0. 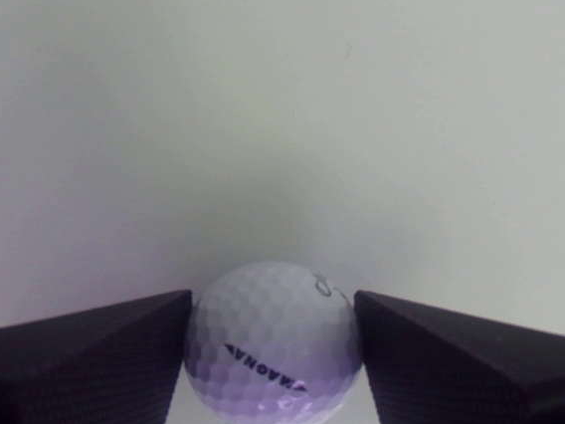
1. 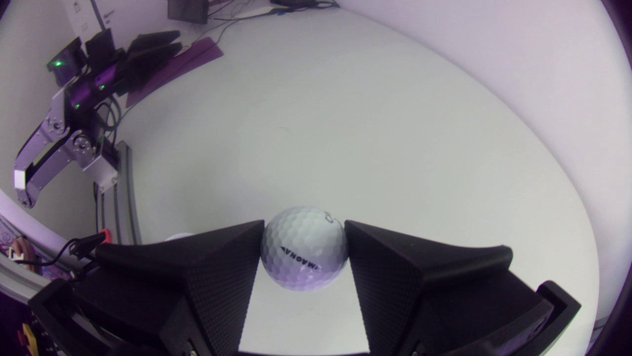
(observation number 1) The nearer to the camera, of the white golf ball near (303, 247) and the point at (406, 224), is the white golf ball near (303, 247).
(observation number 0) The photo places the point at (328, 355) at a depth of 11.5 cm.
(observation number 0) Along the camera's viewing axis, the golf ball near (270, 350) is 11.2 cm out.
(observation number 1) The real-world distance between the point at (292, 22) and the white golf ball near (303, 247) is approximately 82.1 cm.
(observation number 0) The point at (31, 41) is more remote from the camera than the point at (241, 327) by 4.0 cm.
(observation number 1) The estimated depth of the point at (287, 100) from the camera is 43.9 cm.
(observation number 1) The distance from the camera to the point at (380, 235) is 9.0 cm.
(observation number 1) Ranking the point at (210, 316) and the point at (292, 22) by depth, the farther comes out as the point at (292, 22).
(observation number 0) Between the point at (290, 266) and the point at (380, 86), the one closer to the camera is the point at (290, 266).
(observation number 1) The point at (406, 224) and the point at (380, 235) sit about 22.6 cm from each other.
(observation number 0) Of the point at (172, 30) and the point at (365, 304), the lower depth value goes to the point at (365, 304).
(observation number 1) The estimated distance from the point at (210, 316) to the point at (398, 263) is 6.9 cm.
